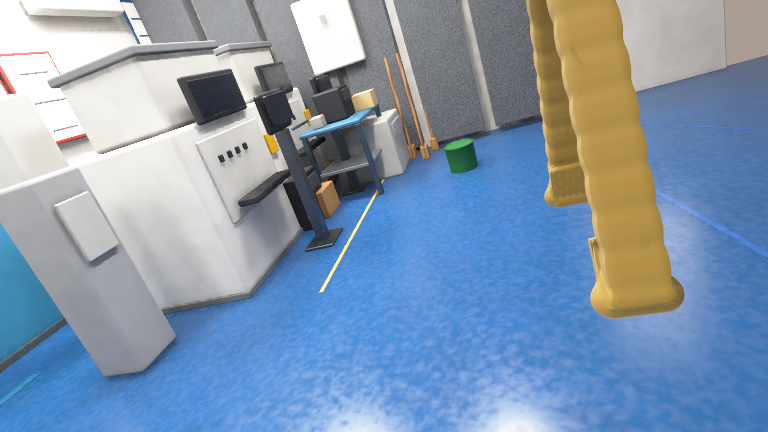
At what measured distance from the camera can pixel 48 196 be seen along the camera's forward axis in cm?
244.2

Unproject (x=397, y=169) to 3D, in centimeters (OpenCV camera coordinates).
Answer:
(16.4, -56.6, 522.8)

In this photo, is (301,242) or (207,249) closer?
(207,249)

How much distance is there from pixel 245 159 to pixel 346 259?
4.043 feet

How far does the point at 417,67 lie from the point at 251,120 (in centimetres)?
248.9

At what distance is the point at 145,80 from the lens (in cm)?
297.6

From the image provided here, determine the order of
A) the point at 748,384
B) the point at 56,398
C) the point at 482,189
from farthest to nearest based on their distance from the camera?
the point at 482,189 > the point at 56,398 > the point at 748,384

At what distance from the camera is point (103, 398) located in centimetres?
266.7

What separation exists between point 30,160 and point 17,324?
5.207 ft

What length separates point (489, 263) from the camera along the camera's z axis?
271.3cm

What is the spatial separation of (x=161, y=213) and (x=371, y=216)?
1842 millimetres

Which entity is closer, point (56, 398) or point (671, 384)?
point (671, 384)

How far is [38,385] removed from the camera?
122.24 inches

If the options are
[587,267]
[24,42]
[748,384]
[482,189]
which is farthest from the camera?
[24,42]

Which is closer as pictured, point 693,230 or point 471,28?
point 693,230

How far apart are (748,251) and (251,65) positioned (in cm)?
452.3

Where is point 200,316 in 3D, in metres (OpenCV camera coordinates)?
(-1.420, 0.778, 3.325)

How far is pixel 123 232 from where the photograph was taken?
3324 millimetres

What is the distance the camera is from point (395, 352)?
2198mm

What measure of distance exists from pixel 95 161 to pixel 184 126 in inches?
25.87

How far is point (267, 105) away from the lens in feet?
11.072

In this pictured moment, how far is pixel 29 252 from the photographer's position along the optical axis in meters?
2.541

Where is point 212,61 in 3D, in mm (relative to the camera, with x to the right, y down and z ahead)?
(-1499, -1351, 3757)
